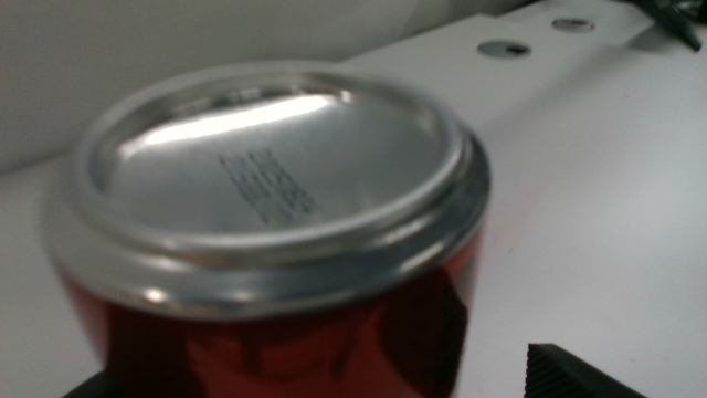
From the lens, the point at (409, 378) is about 18.9 cm away.
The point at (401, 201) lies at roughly 25.9 cm from the camera.
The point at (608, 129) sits 32.4 cm from the camera.
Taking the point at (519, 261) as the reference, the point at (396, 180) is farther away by 5.6 cm.
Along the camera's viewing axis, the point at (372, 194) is 27.5 cm out.
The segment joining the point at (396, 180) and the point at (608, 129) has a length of 15.0 cm.
